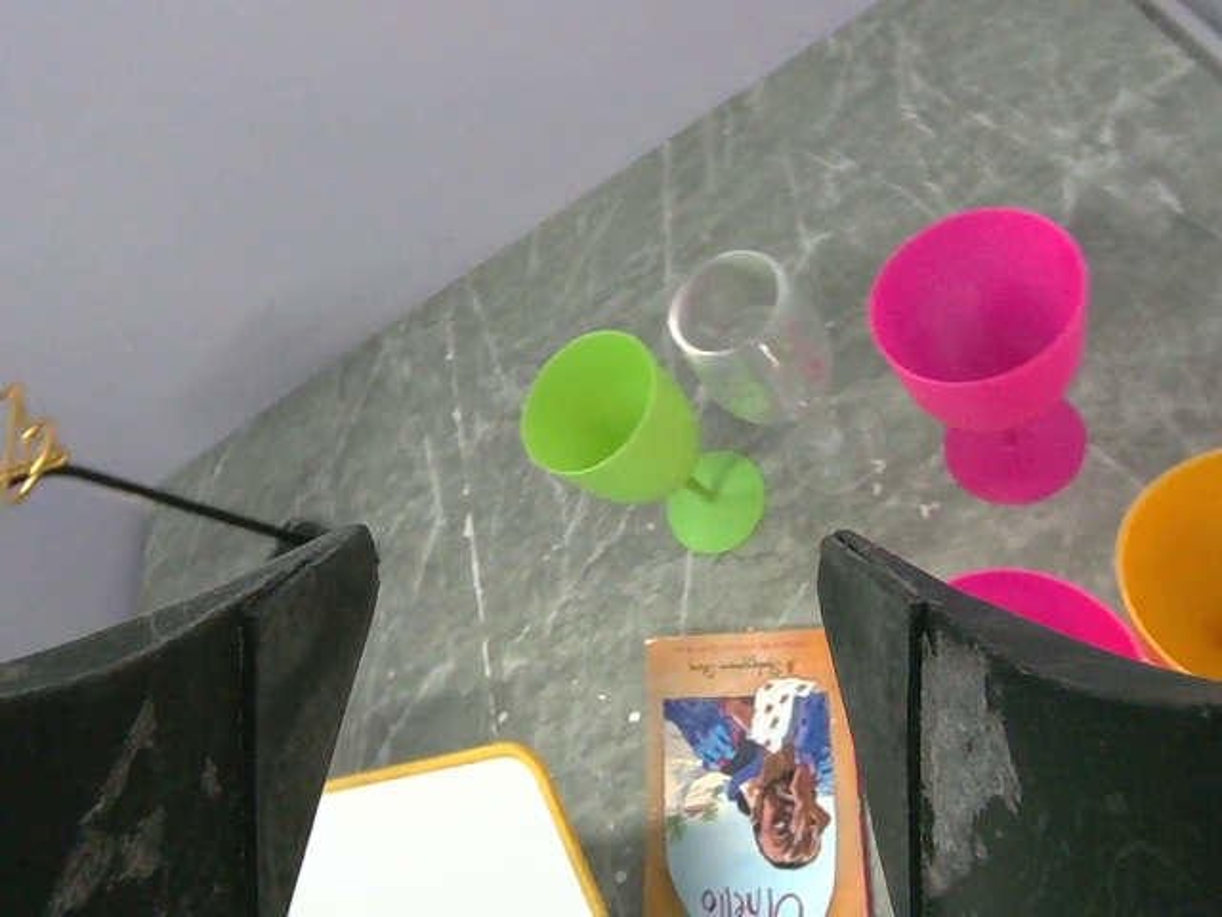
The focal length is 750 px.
Sorting by position in the frame with the highest in the image listed first, which of the green goblet or the orange book comes first?
=> The green goblet
In standard image coordinates, is the x value of the pink bowl at (1045, 600) less than half the image width?
=> No
If a waterline drawn on the image rose steadily from its bottom edge, which of the orange book or the green goblet would it reach first?
=> The orange book
